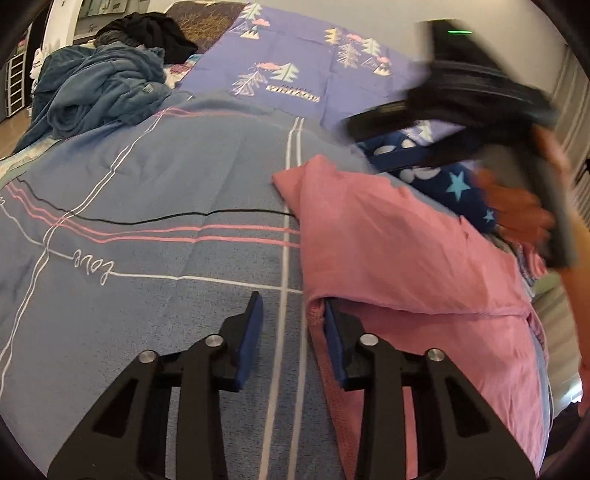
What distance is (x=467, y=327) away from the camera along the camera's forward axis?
0.15m

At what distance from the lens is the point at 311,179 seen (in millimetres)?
202

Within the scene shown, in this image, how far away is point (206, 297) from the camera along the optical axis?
4.98 inches

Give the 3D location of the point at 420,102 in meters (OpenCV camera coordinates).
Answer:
(0.071, -0.076, 0.094)

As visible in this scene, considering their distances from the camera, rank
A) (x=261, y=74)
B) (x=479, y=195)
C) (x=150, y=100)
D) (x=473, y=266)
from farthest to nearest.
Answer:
1. (x=261, y=74)
2. (x=150, y=100)
3. (x=479, y=195)
4. (x=473, y=266)

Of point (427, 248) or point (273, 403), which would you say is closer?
point (273, 403)

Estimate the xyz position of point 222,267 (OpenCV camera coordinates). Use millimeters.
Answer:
(-46, 18, 144)

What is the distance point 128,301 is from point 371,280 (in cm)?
16.8

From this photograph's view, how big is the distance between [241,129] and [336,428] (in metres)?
0.39

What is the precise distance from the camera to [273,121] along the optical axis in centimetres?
45.3

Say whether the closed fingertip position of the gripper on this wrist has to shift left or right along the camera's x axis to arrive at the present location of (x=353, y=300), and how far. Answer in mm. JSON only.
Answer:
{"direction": "right", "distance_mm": 36}

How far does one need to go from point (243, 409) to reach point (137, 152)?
40.4 centimetres

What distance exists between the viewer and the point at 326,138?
484 mm

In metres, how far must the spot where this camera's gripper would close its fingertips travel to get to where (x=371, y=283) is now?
0.05

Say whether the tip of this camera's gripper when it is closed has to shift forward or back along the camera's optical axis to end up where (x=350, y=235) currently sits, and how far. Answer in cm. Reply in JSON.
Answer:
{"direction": "forward", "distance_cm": 3.1}

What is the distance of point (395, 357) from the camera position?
6.8 cm

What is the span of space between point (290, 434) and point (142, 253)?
164mm

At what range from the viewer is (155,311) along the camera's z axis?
118 mm

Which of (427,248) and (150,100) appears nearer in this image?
(427,248)

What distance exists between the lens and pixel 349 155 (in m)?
0.36

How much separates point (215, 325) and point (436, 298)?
164mm

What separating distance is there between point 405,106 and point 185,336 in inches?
7.17

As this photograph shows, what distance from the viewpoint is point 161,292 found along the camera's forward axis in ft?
0.42

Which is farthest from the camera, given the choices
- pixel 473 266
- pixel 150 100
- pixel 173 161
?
pixel 150 100

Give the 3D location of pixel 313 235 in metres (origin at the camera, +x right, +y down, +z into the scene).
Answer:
(0.014, -0.003, 0.157)

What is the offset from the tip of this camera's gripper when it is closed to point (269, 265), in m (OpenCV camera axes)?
(-0.015, -0.018, 0.017)

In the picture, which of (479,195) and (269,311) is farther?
(479,195)
